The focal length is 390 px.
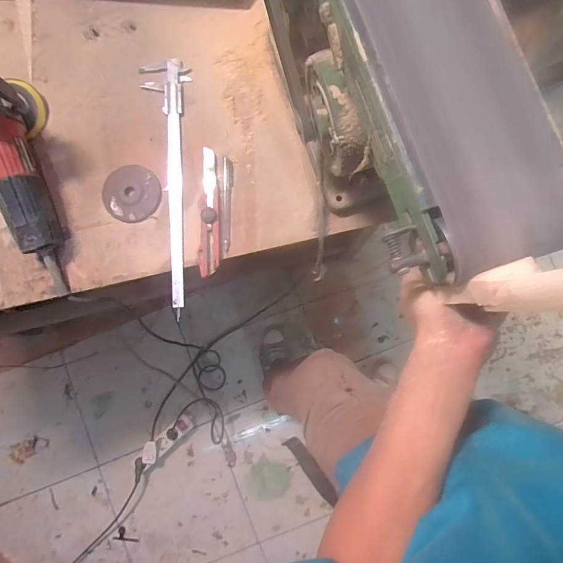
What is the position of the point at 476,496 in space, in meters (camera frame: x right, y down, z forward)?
(0.149, 0.165, 0.299)

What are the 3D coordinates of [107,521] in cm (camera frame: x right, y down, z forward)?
(-54.4, 74.9, 121.9)

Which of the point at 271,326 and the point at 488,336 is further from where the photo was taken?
the point at 271,326

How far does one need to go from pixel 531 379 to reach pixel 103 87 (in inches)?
54.36

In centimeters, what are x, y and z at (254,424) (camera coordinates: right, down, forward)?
(-8.6, 46.1, 125.6)

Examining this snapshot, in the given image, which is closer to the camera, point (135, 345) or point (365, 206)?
point (365, 206)

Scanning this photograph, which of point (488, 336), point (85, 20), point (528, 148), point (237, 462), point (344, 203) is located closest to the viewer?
point (528, 148)

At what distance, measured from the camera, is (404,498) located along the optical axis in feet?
1.060

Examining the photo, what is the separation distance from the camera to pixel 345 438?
1.784 feet

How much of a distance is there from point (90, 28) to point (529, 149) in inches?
26.09

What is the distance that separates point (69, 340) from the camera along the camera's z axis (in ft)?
4.724

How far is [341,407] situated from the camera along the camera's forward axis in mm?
573

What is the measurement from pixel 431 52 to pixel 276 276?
97.7 centimetres

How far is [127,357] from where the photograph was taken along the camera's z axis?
1.272 meters

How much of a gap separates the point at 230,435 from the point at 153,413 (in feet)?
0.832

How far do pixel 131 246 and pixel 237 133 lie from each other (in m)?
0.235

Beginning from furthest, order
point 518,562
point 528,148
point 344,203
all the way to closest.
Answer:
1. point 344,203
2. point 528,148
3. point 518,562

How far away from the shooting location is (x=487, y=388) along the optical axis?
1202 millimetres

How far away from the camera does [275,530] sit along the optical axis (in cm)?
120.8

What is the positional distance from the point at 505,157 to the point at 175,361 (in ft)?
3.783

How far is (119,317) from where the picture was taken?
124.5cm

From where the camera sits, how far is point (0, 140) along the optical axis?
525 mm

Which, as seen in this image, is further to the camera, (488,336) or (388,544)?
(488,336)
